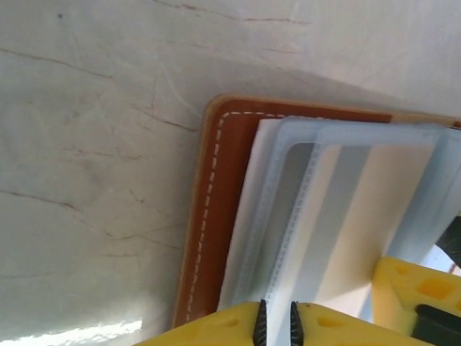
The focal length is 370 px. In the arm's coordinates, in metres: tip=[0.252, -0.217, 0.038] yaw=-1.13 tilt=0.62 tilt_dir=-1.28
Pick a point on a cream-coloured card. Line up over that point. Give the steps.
Cream-coloured card: at (375, 209)
Going straight down, the gripper lands at: (254, 292)
Gap right in the picture ≈ 0.046 m
Gap up in the picture ≈ 0.009 m
Picture right, in the arm's axes = (cos(yaw), sin(yaw)) = (cos(-1.13), sin(-1.13)) = (0.427, -0.904)
Picture up, in the arm's axes = (-sin(yaw), cos(yaw)) = (0.904, 0.427)
Move = gap right × picture right + gap up × picture up = 0.046 × (0.427, -0.904) + 0.009 × (0.904, 0.427) = (0.028, -0.038) m
Target = tip + move = (0.252, -0.217) + (0.028, -0.038) = (0.280, -0.255) m
Length of the move = √(0.028² + (-0.038)²) = 0.047 m
Lined up before the move (within 0.02 m)? 0.047 ≥ 0.02, so no
